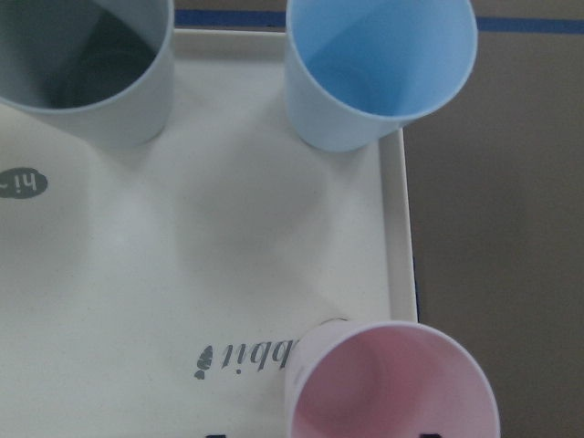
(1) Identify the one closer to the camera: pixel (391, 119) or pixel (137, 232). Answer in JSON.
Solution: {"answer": "pixel (391, 119)"}
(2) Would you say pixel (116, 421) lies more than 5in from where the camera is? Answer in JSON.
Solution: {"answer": true}
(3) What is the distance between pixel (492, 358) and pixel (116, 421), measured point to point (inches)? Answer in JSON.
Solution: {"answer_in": 8.1}
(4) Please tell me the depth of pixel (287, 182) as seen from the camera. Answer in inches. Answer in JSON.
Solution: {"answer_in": 9.2}
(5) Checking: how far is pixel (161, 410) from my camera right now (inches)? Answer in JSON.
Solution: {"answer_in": 8.4}
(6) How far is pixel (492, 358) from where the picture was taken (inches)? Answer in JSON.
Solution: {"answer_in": 9.6}
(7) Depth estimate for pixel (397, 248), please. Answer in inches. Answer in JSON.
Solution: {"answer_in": 9.2}
